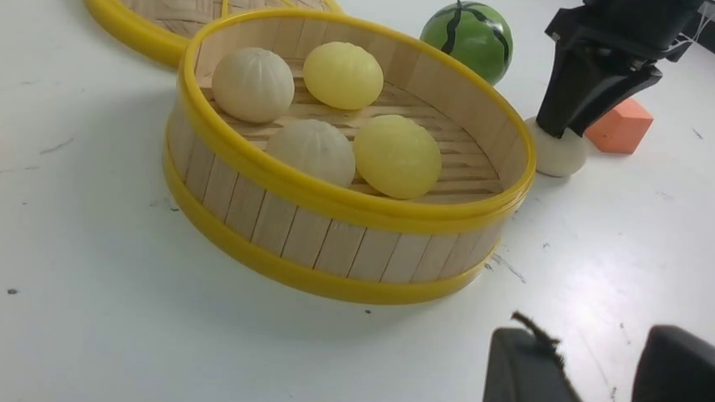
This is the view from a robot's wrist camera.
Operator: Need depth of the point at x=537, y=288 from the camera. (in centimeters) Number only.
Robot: 45.8
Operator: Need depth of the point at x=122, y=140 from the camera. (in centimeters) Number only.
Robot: 44.5
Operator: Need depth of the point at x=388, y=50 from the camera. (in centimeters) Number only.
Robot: 52.9
